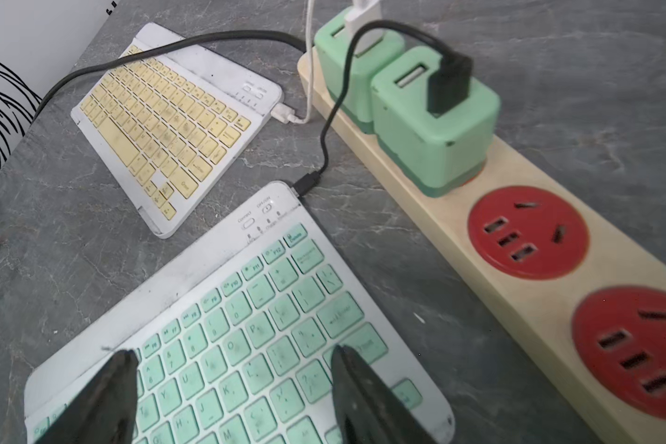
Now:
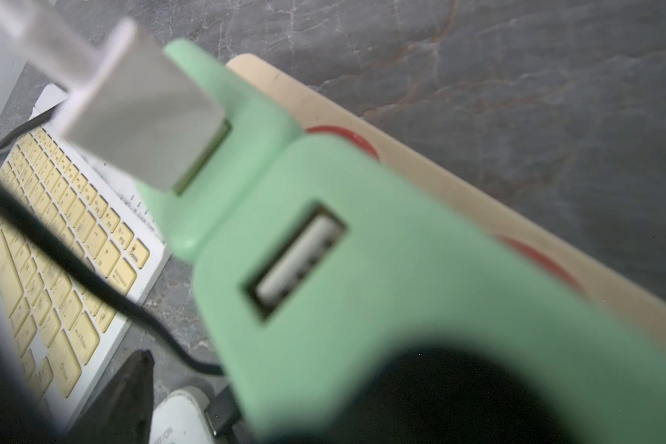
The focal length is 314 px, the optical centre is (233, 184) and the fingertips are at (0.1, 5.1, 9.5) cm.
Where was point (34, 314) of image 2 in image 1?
[152, 162]
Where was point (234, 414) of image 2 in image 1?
[309, 187]
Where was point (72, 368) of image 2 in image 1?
[191, 183]
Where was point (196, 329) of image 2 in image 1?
[281, 158]
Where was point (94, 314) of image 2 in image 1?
[207, 156]
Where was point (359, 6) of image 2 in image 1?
[399, 1]
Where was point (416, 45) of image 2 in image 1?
[427, 24]
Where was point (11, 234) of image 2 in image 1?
[121, 119]
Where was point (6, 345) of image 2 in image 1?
[126, 182]
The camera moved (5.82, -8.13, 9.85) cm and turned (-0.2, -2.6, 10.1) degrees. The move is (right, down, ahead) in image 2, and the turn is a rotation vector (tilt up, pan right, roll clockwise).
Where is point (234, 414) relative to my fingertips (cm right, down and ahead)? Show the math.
In image 1: (309, 187)
Lens distortion: small
Without the rotation = (309, 187) rotated by (0.2, 2.6, -10.1) degrees = (323, 171)
Parallax in y = 171 − 414 = -243 px
Pixels from centre = 171 − 184 = -13 px
Depth = (focal length × move down − pixels from centre × move ahead) ÷ parallax = (314 × (-8.13) − (-13) × 9.85) ÷ (-243) = (-2552.82 − (-128.05)) ÷ (-243) = -2424.77 ÷ (-243) = 10.0 cm
Right of the camera ≈ 0.0 cm
Down from the camera ≈ 6.8 cm
From the fingertips = (right, down, depth) − fingertips = (0.0, 6.8, 10.0) − (0.1, 5.1, 9.5) = (-0.1, 1.7, 0.5) cm
Would closing now pinch that exact spot? maybe
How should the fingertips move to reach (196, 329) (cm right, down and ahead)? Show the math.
In image 1: (281, 158)
Lens distortion: small
Without the rotation = (281, 158) rotated by (0.2, 2.6, -10.1) degrees = (290, 147)
Parallax in y = 147 − 329 = -182 px
Pixels from centre = 147 − 184 = -37 px
Depth = (focal length × move down − pixels from centre × move ahead) ÷ parallax = (314 × (-8.13) − (-37) × 9.85) ÷ (-182) = (-2552.82 − (-364.45)) ÷ (-182) = -2188.37 ÷ (-182) = 12.0 cm
Right of the camera ≈ -1.4 cm
Down from the camera ≈ 5.2 cm
From the fingertips = (right, down, depth) − fingertips = (-1.4, 5.2, 12.0) − (0.1, 5.1, 9.5) = (-1.5, 0.1, 2.5) cm
Would closing now pinch that exact spot? no
